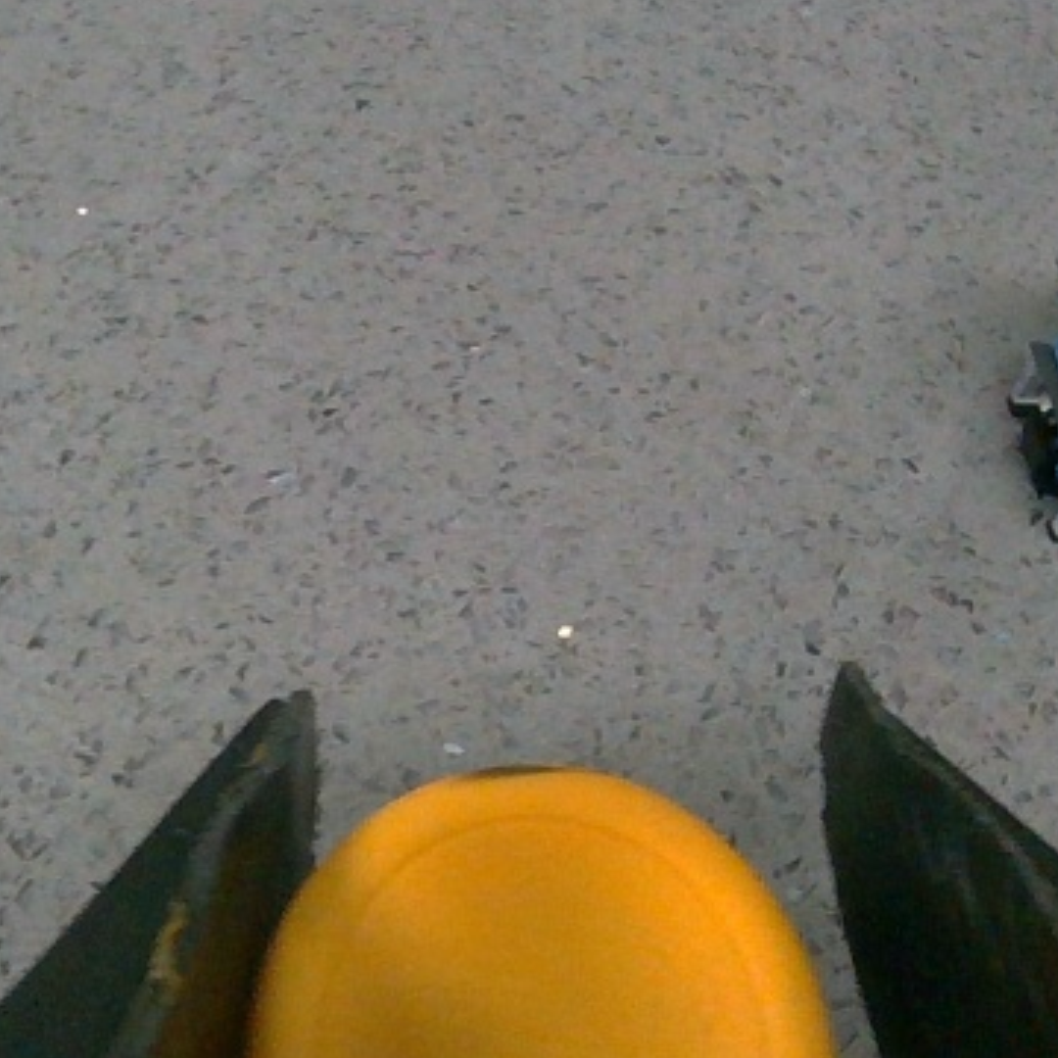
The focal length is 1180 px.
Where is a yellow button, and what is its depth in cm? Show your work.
Position in the image: (533, 968)
Edge pixels: (268, 965), (809, 965)
Size in the image = 809 - 268 = 541 px
Actual size: about 3.6 cm
Distance = focal length * actual size / size in the image = 1180 * 3.6 / 541 = 7.9 cm
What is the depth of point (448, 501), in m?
0.192
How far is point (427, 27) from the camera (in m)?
0.272
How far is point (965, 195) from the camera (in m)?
0.235
